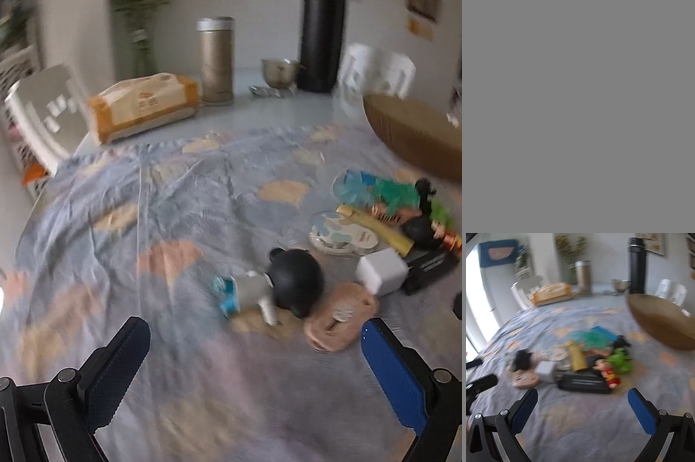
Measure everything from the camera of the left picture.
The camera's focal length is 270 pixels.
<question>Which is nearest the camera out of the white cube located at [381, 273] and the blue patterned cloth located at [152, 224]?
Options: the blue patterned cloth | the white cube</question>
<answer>the white cube</answer>
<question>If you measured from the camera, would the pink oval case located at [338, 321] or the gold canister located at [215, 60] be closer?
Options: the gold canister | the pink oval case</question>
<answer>the pink oval case</answer>
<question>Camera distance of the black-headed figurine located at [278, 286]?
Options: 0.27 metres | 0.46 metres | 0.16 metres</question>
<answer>0.16 metres</answer>
